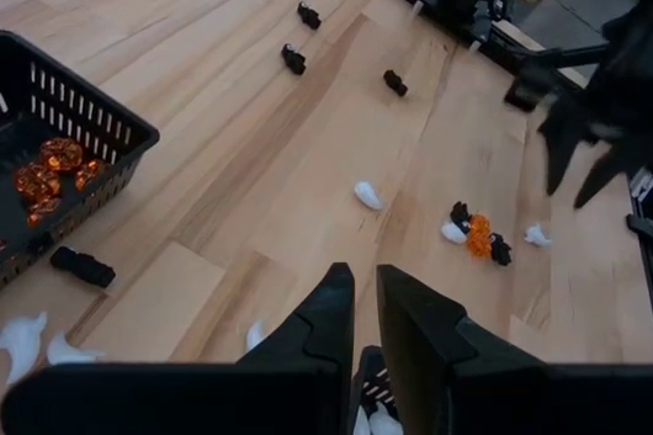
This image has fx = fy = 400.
If the goal is to get the black basket at 17,101 nearer the photo's vertical midline, should I tap its left or right side?
Answer: Left
A hand reaching in from which edge of the photo is less likely to knock the white ghost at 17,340, right or left?
Answer: Right
To extend this photo's scene beyond the white ghost, continuing away from the gripper, should I add canvas on the right or left edge?
Answer: Left
Suppose the image is rotated 180 degrees. Which of the orange rounded decoration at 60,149 or the white ghost would end up nearer the top edge?
Answer: The white ghost
To crop the orange rounded decoration out of the photo while keeping the white ghost, which edge should you trim from: top or bottom?
Answer: Top
Which way, right or left, is the wrong direction to pan the camera to centre the orange rounded decoration?
Answer: Right
